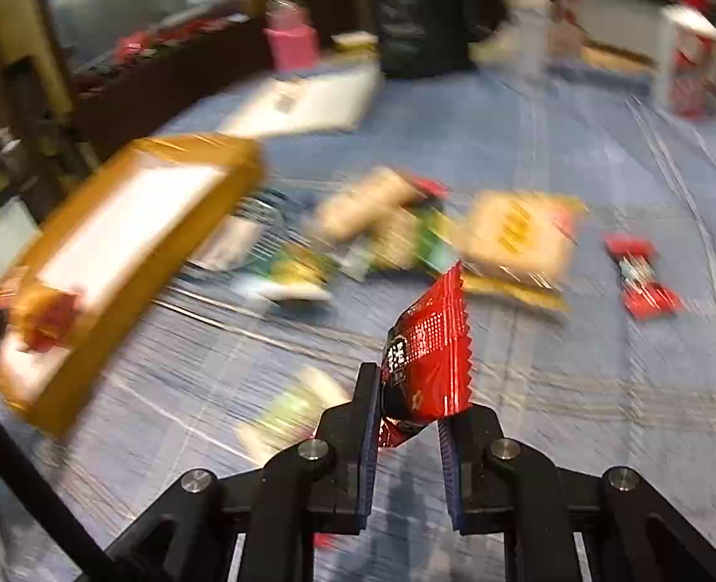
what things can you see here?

there's a black gripper, several wrapped snacks, a yellow-orange box or tray with a white inside, a pink object and a blue checked cloth.

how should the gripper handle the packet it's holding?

keep a light, steady grip on it so the wrapper doesn't tear and what's inside doesn't get crushed.

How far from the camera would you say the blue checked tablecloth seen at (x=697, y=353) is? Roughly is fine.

16 cm

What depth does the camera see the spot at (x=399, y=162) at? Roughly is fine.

34 cm

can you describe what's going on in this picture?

a black two-jawed gripper is holding up a small shiny packet over a cloth-covered table scattered with snacks, and the background is blurry.

